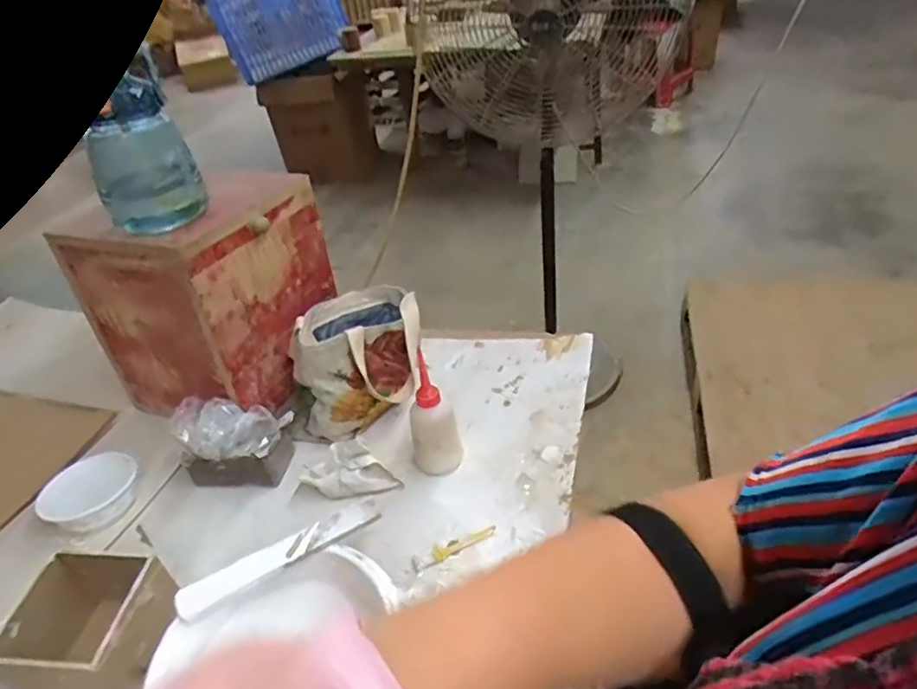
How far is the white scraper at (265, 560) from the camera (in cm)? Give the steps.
Endpoints: (176, 611), (374, 501)
Real size ≈ 22.2 cm
Size in the image = √((374 − 176)² + (611 − 501)²) = 227 px
Focal length ≈ 600 px
Depth = focal length × real size / size in the image = 600 × 22.2 / 227 = 58.7 cm
